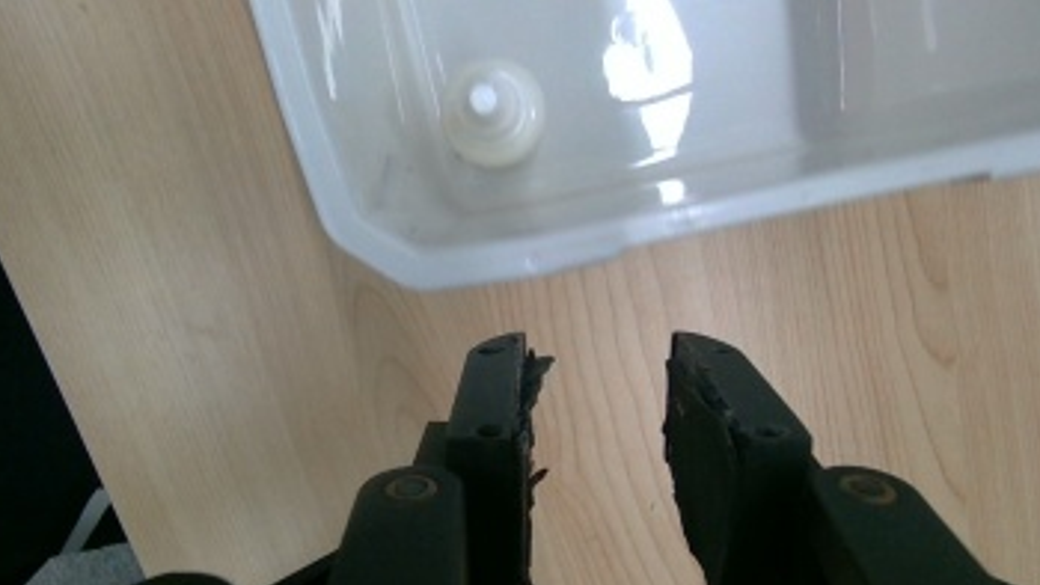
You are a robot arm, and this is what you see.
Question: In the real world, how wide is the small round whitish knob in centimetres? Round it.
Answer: The width of the small round whitish knob is 4 centimetres.

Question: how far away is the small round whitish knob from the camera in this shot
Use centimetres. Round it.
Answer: Measured from the camera, the small round whitish knob is 23 centimetres away.

